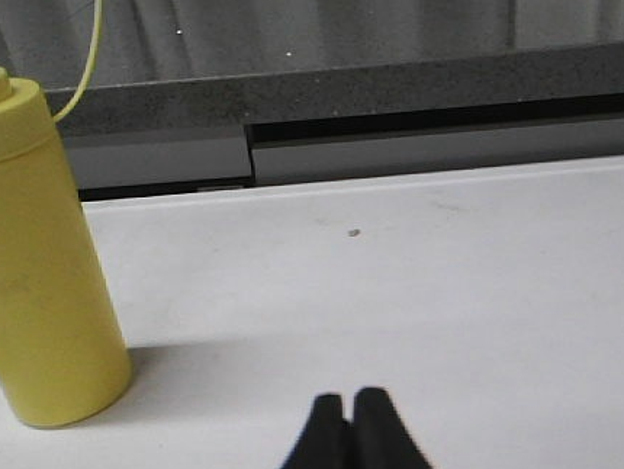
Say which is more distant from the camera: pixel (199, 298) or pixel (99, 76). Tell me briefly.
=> Looks like pixel (99, 76).
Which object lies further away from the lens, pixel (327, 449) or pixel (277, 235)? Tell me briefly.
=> Pixel (277, 235) sits farther back.
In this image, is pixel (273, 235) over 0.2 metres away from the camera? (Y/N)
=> Y
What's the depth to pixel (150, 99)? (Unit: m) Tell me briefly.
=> About 0.564 metres.
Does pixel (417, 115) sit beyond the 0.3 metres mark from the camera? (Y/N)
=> Y
